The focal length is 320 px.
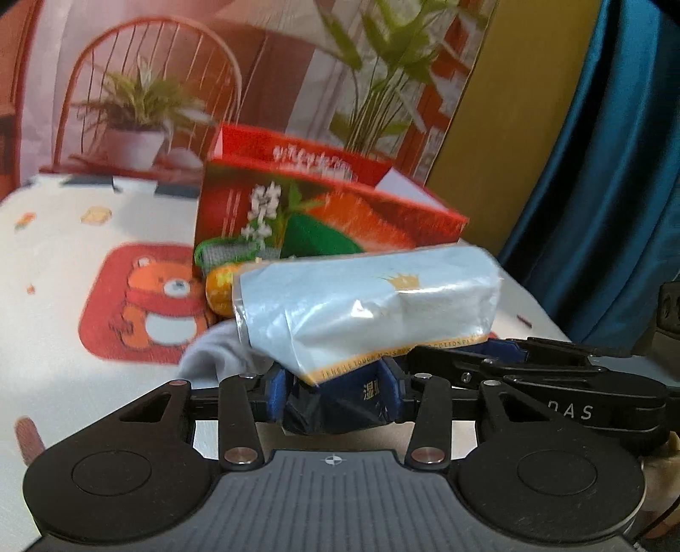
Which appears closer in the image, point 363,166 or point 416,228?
point 416,228

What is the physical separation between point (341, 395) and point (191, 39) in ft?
2.15

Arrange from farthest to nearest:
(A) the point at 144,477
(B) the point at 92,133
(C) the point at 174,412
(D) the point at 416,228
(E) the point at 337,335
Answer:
(B) the point at 92,133
(D) the point at 416,228
(E) the point at 337,335
(C) the point at 174,412
(A) the point at 144,477

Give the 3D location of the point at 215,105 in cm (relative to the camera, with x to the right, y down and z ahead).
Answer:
(-23.8, -36.1, 53.1)

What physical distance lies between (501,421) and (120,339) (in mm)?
254

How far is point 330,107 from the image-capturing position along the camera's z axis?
0.61 m

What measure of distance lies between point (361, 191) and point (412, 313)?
182 mm

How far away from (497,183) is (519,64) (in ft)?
1.13

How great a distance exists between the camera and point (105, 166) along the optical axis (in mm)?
513

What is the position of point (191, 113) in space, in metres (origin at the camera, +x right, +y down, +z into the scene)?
(-0.285, -0.346, 0.523)

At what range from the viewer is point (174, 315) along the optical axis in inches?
9.91

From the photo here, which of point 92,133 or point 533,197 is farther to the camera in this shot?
point 533,197

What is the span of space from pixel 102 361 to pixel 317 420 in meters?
0.17

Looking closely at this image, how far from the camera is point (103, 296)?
0.23m

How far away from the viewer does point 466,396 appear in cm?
9.1

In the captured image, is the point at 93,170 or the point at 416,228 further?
the point at 93,170

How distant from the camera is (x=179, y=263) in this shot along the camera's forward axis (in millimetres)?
312

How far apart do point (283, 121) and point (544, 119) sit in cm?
66.8

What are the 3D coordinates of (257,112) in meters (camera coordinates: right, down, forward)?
(-0.157, -0.355, 0.570)

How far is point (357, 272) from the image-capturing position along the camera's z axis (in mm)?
160

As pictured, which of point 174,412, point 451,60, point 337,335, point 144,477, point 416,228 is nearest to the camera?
point 144,477

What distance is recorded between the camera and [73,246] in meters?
0.27

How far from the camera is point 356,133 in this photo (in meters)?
0.66
